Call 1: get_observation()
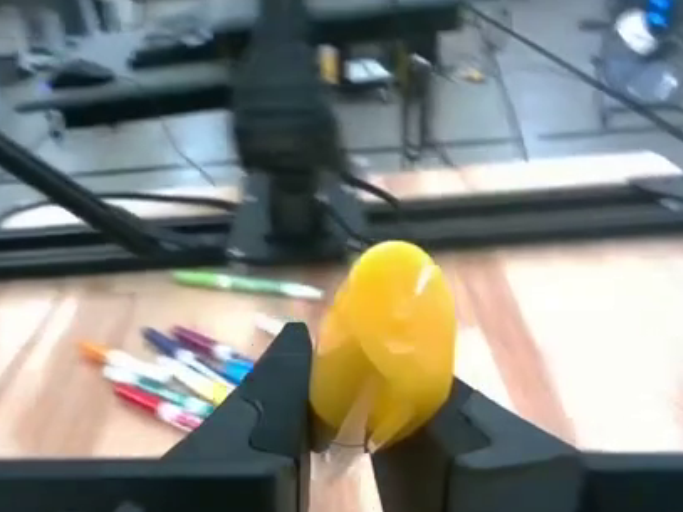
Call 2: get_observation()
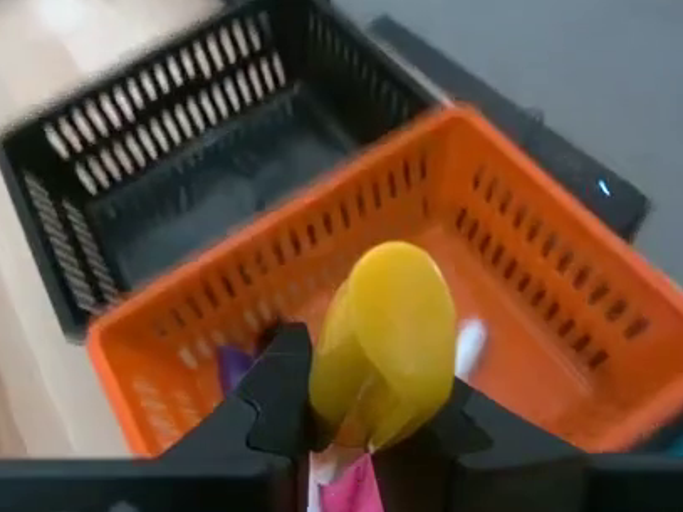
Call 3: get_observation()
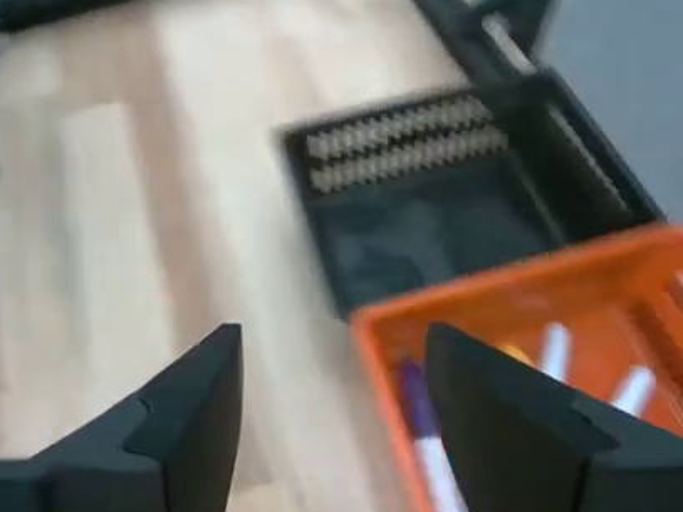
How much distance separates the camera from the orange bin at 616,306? around 0.29 m
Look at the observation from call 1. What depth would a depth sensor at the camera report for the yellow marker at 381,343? around 0.07 m
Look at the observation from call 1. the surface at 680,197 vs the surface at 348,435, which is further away the surface at 680,197
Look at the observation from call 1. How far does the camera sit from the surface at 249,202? around 0.54 m
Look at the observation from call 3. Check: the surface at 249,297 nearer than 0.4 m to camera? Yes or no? yes
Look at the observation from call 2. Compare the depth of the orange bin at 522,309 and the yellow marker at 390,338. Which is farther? the orange bin
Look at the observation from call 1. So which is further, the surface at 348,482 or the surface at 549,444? the surface at 348,482
